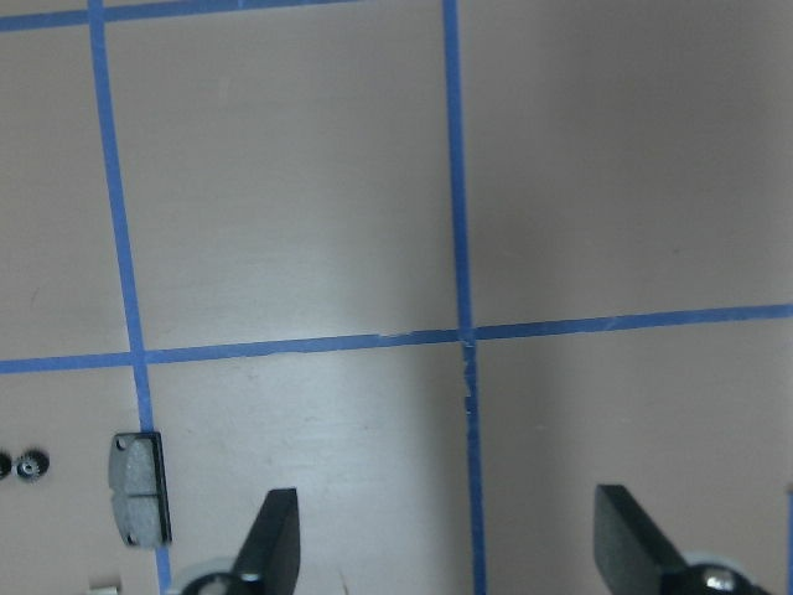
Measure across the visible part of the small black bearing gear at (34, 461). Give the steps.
Actual span ≈ 2.3 cm
Edges: (20, 477), (43, 453)
Span in the image = √((43 - 20)² + (477 - 453)²) = 33 px
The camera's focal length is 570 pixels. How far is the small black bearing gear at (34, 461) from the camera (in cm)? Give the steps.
Depth = focal length × actual span / span in the image = 570 × 2.3 / 33 = 39.7 cm
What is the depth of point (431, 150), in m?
0.402
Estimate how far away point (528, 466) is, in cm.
43.1
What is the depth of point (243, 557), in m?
0.115
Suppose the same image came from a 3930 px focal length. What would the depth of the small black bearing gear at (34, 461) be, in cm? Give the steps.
Depth = focal length × actual span / span in the image = 3930 × 2.3 / 33 = 273.9 cm
